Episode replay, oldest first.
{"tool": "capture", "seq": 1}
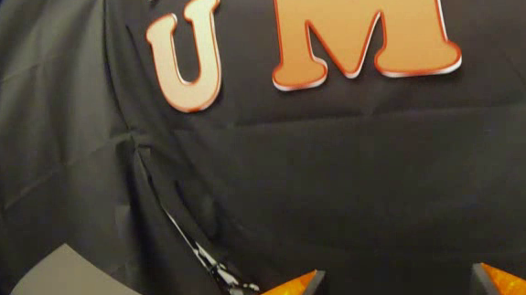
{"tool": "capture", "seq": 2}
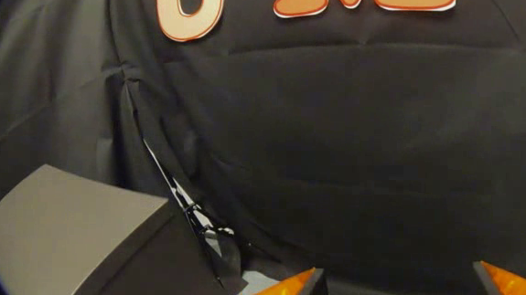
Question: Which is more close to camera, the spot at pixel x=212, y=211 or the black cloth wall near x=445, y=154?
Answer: The black cloth wall near x=445, y=154.

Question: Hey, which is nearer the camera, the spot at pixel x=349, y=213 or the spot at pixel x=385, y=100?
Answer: The spot at pixel x=385, y=100.

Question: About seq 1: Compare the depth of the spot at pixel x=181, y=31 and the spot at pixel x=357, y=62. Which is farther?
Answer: The spot at pixel x=181, y=31.

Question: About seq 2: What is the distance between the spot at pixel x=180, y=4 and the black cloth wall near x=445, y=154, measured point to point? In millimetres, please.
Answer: 807 millimetres.

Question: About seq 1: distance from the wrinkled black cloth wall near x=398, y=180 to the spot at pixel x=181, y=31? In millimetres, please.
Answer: 693 millimetres.

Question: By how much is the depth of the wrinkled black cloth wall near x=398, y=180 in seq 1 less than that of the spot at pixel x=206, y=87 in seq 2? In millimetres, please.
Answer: 250 millimetres.

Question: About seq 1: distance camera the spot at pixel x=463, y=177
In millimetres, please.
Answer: 453 millimetres.

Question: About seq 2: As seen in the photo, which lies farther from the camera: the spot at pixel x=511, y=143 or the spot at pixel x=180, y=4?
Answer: The spot at pixel x=180, y=4.

